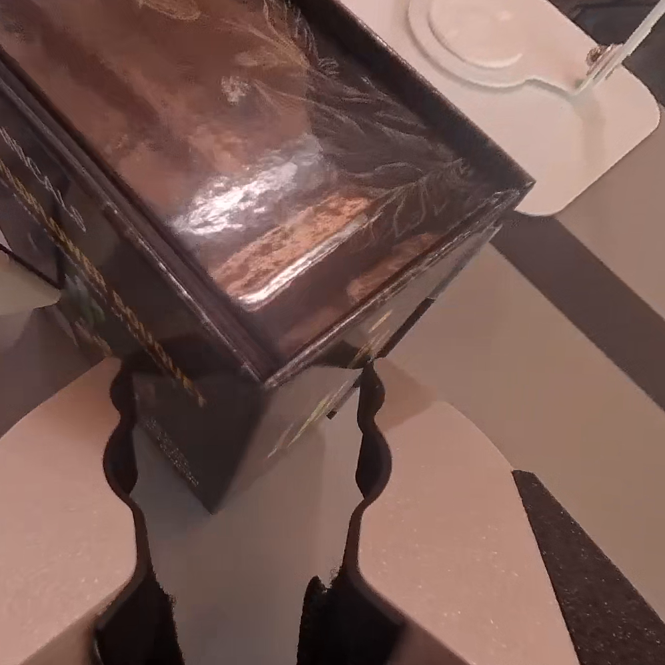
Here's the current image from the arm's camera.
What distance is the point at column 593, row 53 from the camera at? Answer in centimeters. Estimated at 35.6 centimeters.
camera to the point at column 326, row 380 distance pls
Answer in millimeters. Maybe 103 millimeters.
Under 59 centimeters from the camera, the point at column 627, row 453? Yep
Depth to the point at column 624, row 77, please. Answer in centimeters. 39.7 centimeters.
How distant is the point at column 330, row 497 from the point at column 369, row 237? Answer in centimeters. They're about 14.1 centimeters apart.
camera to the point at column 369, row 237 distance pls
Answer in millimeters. I'd say 89 millimeters.
